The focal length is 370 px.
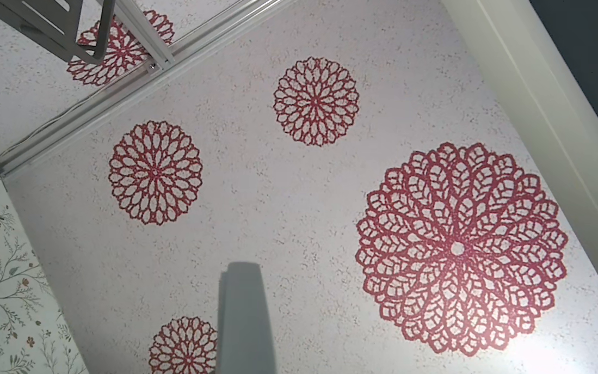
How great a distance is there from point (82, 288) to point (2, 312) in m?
0.203

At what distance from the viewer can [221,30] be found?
73.8 centimetres

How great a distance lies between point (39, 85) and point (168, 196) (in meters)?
0.303

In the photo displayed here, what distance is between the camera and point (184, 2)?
63.3cm

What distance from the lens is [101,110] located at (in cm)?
72.5

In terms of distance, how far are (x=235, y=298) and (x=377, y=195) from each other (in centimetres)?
69.5

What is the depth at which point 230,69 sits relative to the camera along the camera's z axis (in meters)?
0.761

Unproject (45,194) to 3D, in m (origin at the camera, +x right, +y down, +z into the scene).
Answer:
(-0.561, 0.014, 0.734)

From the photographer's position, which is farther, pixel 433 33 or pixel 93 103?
pixel 433 33

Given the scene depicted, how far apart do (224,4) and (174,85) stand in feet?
0.604

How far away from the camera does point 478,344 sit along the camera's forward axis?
0.760 meters

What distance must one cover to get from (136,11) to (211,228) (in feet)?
1.320

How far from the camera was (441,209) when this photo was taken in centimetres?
76.7

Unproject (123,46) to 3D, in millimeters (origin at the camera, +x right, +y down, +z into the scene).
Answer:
(-327, -244, 642)

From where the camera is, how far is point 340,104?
767 millimetres

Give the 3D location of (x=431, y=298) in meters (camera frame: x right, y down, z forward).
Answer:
(0.250, 0.206, 0.760)

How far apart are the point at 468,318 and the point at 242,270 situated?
0.775m

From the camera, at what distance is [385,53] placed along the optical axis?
2.539 feet

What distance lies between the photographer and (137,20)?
54.6cm
